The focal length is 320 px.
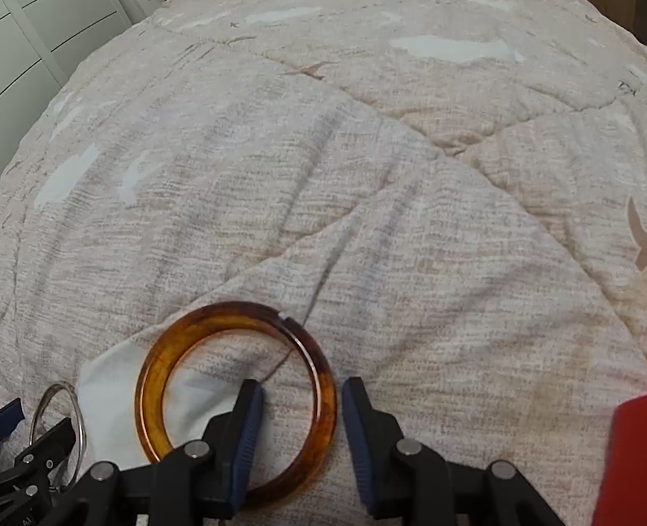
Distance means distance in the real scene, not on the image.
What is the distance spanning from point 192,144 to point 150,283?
9.9cm

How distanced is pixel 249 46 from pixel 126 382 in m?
0.332

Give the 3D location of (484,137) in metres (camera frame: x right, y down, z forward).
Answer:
(0.082, -0.066, 0.140)

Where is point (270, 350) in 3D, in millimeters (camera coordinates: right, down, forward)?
(-17, 28, 100)

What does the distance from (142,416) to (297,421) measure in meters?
0.055

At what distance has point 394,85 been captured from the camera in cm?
18.1

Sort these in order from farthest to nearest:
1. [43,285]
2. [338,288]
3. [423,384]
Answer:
[43,285], [338,288], [423,384]

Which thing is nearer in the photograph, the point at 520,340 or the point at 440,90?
the point at 520,340

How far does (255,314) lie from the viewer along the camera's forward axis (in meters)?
0.102

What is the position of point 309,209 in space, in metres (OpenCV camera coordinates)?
(-0.005, -0.022, 0.130)

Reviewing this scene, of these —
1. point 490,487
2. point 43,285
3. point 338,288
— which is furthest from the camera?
point 43,285

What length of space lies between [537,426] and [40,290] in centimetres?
25.9

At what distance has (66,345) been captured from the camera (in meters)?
0.119

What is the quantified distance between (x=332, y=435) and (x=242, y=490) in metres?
0.031

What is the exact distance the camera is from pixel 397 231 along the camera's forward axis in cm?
11.6

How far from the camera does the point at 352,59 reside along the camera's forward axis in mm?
215

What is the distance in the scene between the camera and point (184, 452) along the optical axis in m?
0.064

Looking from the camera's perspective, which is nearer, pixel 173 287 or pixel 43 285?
pixel 173 287

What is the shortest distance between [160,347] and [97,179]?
0.558ft

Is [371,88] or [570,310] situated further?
[371,88]

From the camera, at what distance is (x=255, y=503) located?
73 millimetres

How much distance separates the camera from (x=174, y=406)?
0.309 ft

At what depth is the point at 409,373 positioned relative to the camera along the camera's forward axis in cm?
8.8
